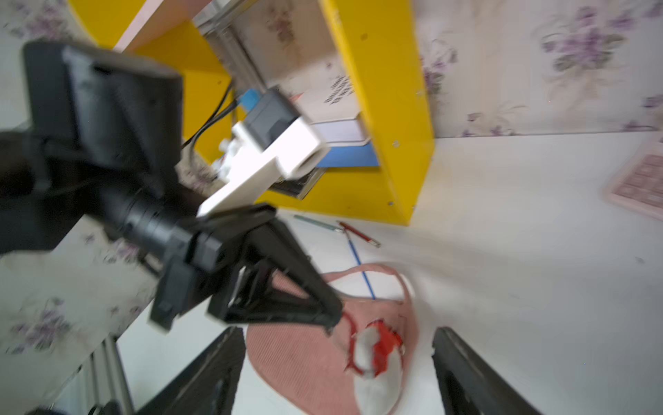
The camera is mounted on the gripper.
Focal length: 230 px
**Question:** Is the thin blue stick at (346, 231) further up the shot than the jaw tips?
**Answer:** yes

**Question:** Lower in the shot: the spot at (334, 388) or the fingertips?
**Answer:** the spot at (334, 388)

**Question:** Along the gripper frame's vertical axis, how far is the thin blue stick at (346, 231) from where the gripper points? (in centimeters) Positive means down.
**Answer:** 15.8

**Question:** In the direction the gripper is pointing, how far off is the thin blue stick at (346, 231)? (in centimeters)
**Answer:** 32.7

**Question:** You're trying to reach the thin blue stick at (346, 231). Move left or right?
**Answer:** right

